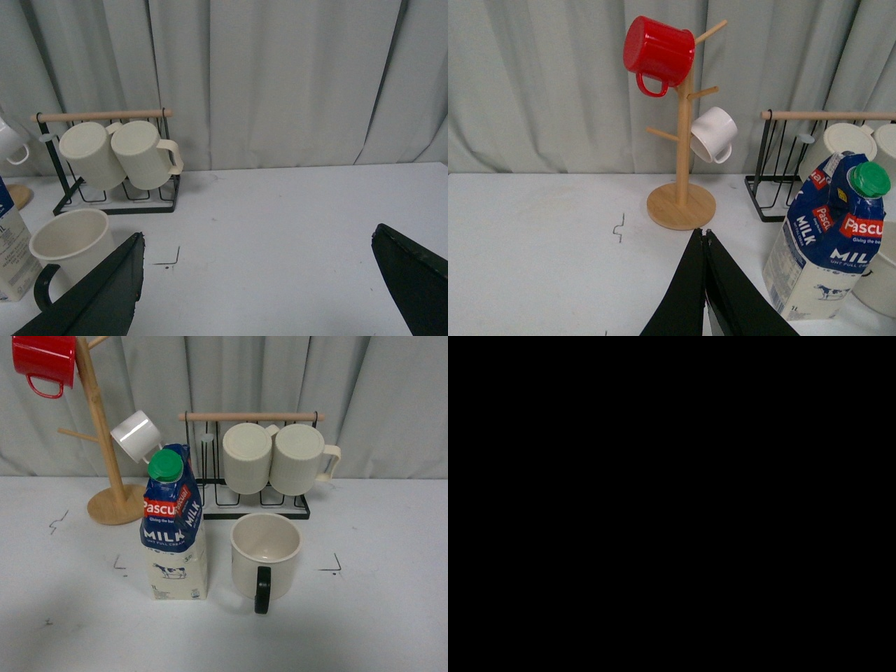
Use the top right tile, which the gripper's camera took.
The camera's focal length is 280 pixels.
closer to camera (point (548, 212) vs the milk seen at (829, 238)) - the milk seen at (829, 238)
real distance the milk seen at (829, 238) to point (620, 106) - 38.3 cm
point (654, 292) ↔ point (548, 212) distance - 25.6 cm
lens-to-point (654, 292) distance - 37.1 cm
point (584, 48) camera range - 43.5 cm
